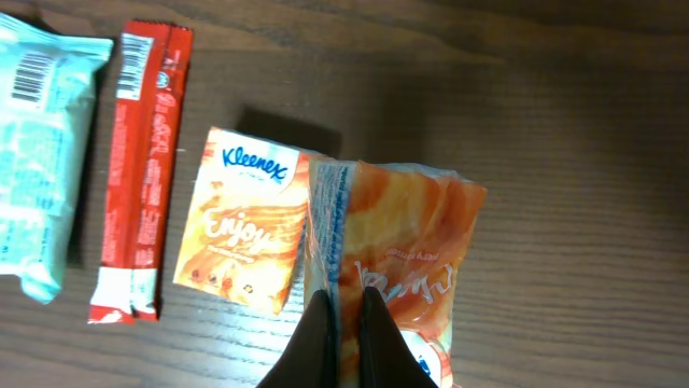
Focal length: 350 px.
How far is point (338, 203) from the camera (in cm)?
9.0
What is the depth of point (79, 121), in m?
0.17
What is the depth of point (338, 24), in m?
0.17
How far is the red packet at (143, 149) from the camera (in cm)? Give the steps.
Physical span ≈ 15.2 cm
Edges: (123, 322), (158, 23)
Span in pixels = √((158 - 123)² + (322 - 23)²) = 301 px
Distance from the camera = focal length × physical span / span in pixels = 350 × 15.2 / 301 = 17.7 cm
